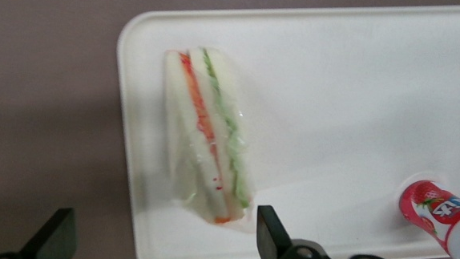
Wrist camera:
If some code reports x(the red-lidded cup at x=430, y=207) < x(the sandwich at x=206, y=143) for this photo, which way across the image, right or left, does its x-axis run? left
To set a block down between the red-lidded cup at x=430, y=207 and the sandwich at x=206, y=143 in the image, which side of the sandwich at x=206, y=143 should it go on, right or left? right
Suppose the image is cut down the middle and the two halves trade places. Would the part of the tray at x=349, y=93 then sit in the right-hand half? no
